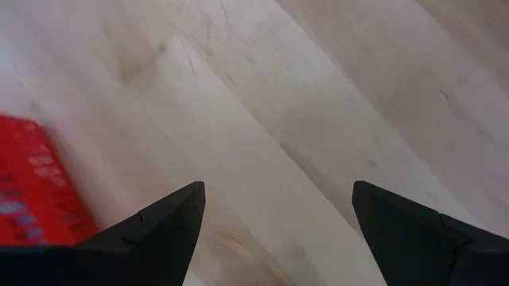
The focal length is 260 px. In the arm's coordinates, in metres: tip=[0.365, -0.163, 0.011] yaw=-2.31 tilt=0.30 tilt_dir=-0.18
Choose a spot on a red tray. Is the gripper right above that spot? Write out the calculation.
Red tray: at (32, 191)
Spot straight below the gripper: (283, 179)
Gap right in the image ≈ -0.118 m
Gap up in the image ≈ -0.003 m
Image right, in the arm's axes = (cos(yaw), sin(yaw)) = (cos(-2.31), sin(-2.31)) = (-0.674, -0.739)
Image up, in the arm's axes = (-sin(yaw), cos(yaw)) = (0.739, -0.674)
Move = gap right × image right + gap up × image up = -0.118 × (-0.674, -0.739) + (-0.003) × (0.739, -0.674) = (0.077, 0.089) m
Target = tip + move = (0.365, -0.163) + (0.077, 0.089) = (0.442, -0.074) m
Distance to move = √(0.077² + 0.089²) = 0.118 m
Lined up (within 0.02 m)? 0.118 ≥ 0.02, so no
